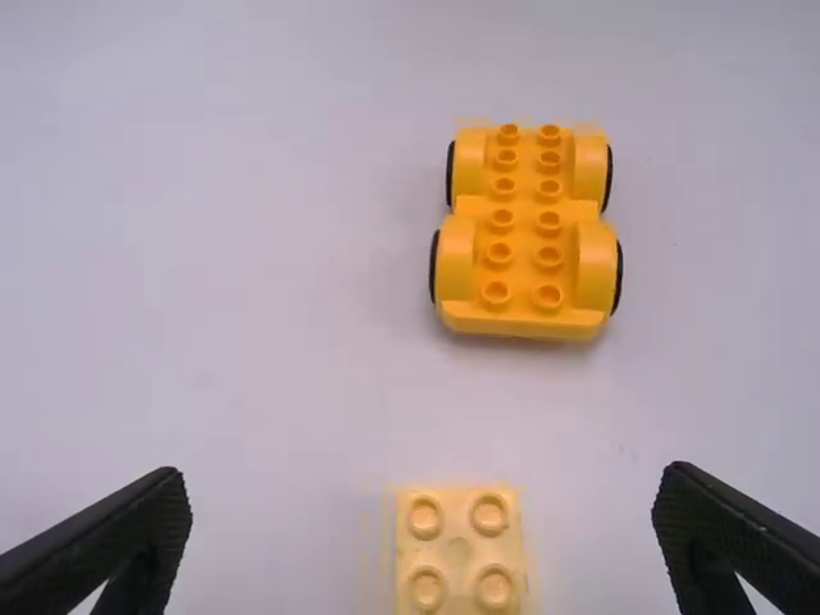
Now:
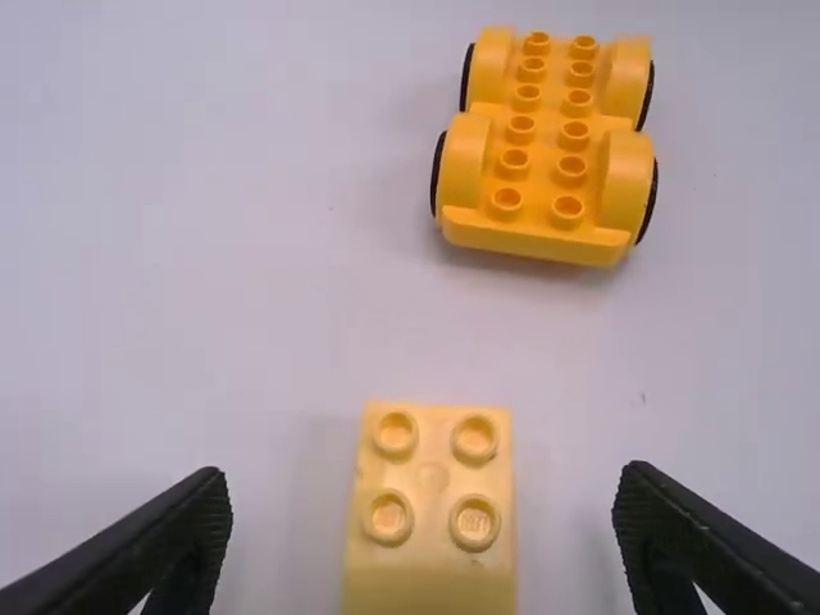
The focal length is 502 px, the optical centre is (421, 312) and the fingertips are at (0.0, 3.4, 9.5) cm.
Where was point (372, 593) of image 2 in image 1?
out of view
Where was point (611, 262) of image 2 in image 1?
[591, 335]
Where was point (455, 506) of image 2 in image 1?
[478, 575]
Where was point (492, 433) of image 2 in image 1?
[503, 508]
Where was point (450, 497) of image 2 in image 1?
[474, 568]
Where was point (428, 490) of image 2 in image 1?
[455, 563]
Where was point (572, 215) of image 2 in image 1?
[553, 304]
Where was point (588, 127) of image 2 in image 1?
[560, 216]
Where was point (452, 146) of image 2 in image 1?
[445, 248]
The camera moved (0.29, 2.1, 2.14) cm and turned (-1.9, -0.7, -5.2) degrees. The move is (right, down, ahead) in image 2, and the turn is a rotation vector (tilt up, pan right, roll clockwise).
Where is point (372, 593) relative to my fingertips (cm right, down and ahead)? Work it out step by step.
Same point in image 1: out of view, so can't triangulate
Estimated depth ≈ 9.0 cm
Right of the camera = (x - centre x) · depth / focal length = (372 - 421) · 9.0 / 502 = -0.9 cm
Down from the camera = (y - centre y) · depth / focal length = (593 - 312) · 9.0 / 502 = 5.0 cm
From the fingertips = (right, down, depth) - fingertips = (-0.9, 5.0, 9.0) - (0.0, 3.4, 9.5) = (-0.9, 1.6, -0.5) cm
Between the fingers? maybe
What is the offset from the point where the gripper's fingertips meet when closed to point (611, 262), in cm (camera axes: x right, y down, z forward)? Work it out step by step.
Same point in image 1: (591, 335)
Lens distortion: small
Without the rotation = (591, 335) rotated by (1.9, 0.7, 5.2) degrees = (596, 334)
Parallax in y = 334 - 262 = 72 px
Pixels from centre = 334 - 312 = 22 px
Depth = (focal length · move down - pixels from centre · move ahead) / parallax = (502 · 2.1 - 22 · 2.14) / 72 = (1054.2 - 47.08) / 72 = 1007.12 / 72 = 14.0 cm
Right of the camera = (x - centre x) · depth / focal length = (611 - 421) · 14.0 / 502 = 5.3 cm
Down from the camera = (y - centre y) · depth / focal length = (262 - 312) · 14.0 / 502 = -1.4 cm
From the fingertips = (right, down, depth) - fingertips = (5.3, -1.4, 14.0) - (0.0, 3.4, 9.5) = (5.3, -4.8, 4.5) cm
Between the fingers? no
